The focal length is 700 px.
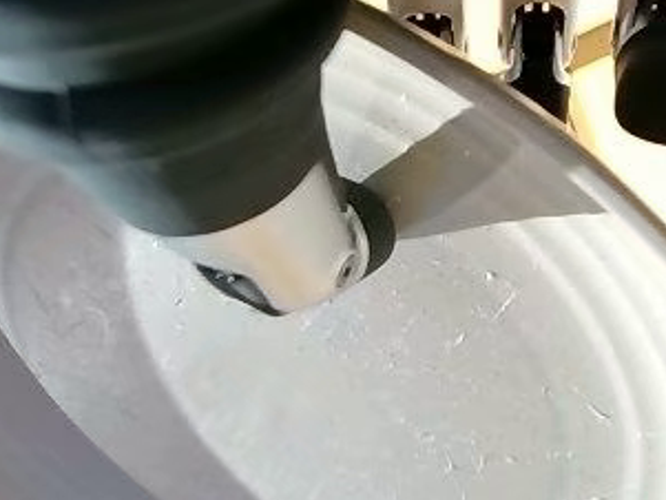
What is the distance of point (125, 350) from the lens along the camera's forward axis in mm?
200

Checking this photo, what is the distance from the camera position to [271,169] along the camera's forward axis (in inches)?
3.36

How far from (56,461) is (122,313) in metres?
0.05

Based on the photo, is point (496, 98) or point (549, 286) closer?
point (496, 98)

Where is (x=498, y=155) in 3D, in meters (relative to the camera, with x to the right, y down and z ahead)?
(0.030, -0.017, 0.121)

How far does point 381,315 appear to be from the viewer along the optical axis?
161mm

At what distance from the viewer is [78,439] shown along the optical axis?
8.32 inches

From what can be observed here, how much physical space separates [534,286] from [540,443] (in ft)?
0.15

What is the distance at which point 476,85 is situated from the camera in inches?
4.14

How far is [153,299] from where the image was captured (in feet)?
0.62

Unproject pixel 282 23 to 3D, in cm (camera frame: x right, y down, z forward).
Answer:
(-0.5, -2.3, 7.0)

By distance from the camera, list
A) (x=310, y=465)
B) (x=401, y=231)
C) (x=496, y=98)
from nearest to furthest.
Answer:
(x=496, y=98) → (x=401, y=231) → (x=310, y=465)

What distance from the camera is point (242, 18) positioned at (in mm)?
67

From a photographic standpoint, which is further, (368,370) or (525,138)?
(368,370)

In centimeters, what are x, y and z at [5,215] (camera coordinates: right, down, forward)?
(-7.8, -0.9, 18.5)

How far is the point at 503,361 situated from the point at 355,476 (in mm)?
54

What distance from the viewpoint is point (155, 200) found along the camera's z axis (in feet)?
0.27

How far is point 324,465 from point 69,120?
0.463ft

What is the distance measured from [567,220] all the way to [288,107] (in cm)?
7.1

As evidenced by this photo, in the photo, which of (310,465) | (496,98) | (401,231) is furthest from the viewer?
(310,465)

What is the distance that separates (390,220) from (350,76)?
0.129 feet

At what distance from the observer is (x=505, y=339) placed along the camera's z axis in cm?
16.0

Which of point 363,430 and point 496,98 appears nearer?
point 496,98
